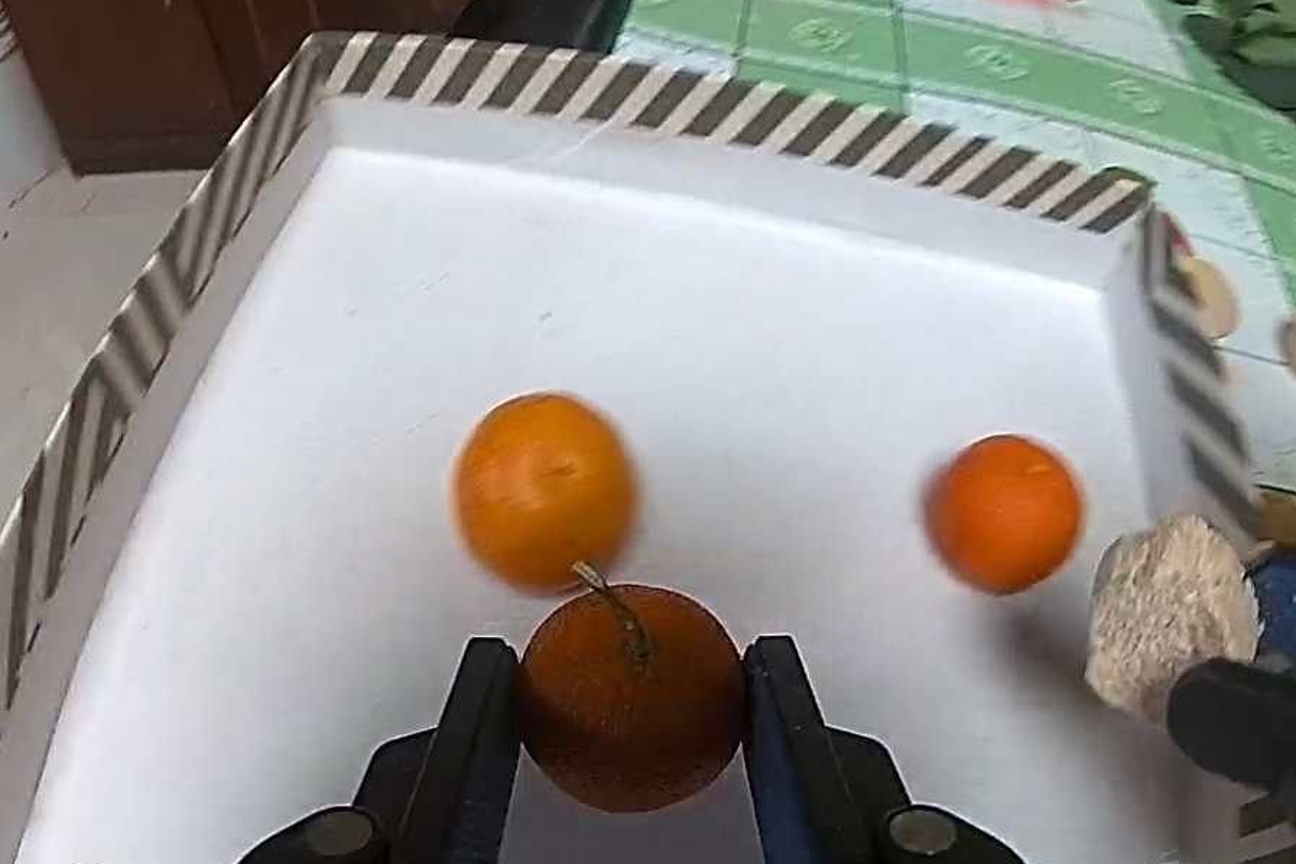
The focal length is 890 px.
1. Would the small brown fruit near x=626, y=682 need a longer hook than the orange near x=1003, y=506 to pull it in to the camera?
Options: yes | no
no
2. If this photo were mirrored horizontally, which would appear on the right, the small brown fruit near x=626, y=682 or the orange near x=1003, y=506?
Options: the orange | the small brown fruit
the small brown fruit
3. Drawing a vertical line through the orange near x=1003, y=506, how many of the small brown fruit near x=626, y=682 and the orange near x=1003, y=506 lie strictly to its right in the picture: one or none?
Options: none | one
none
